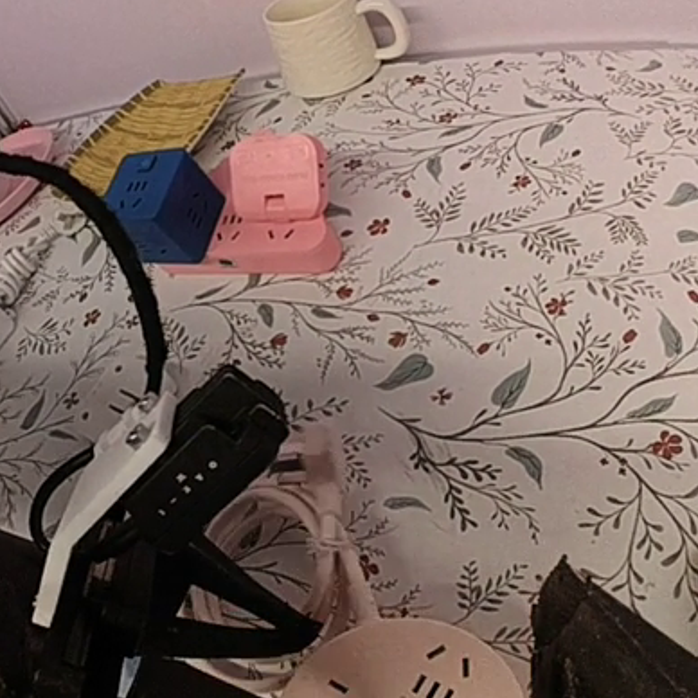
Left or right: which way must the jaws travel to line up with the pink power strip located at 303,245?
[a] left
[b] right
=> b
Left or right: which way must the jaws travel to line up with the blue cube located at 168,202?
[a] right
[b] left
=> b
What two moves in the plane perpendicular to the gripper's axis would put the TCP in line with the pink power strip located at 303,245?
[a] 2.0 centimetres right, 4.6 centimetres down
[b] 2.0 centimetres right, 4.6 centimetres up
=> a
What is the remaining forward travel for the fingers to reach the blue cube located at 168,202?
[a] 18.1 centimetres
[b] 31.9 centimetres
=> b
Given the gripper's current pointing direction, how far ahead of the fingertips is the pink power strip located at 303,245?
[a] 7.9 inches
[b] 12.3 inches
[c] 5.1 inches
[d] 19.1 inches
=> b
